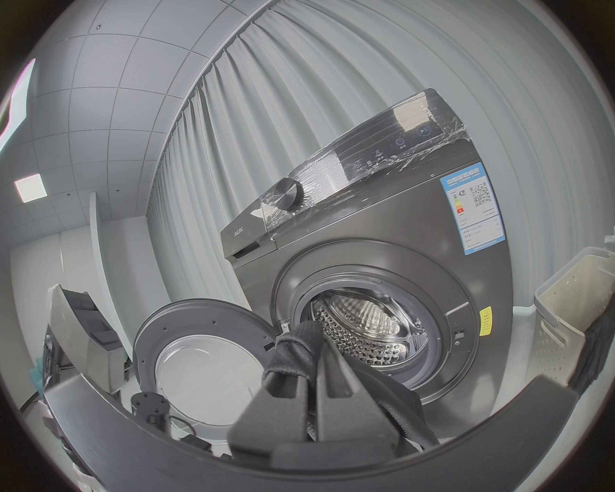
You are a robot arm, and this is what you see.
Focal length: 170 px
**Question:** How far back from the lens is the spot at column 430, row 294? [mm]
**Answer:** Roughly 220 millimetres.

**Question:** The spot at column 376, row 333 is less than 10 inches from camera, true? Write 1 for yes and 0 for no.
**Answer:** 0

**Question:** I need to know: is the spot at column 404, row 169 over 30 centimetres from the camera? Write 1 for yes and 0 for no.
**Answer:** 0

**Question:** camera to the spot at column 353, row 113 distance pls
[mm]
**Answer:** Roughly 650 millimetres.

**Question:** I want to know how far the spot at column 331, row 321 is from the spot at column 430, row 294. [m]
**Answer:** Roughly 0.495 metres.

